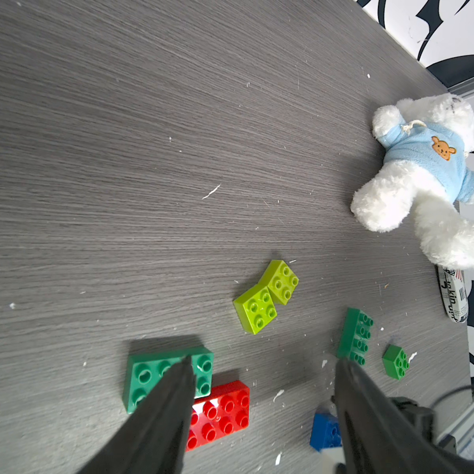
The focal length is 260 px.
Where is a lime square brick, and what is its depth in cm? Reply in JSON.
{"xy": [254, 305], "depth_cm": 25.2}
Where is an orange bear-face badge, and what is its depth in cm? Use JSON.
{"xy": [441, 147], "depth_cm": 39.1}
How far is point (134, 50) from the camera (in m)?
0.22
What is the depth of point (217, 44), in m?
0.27
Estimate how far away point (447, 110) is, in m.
0.40
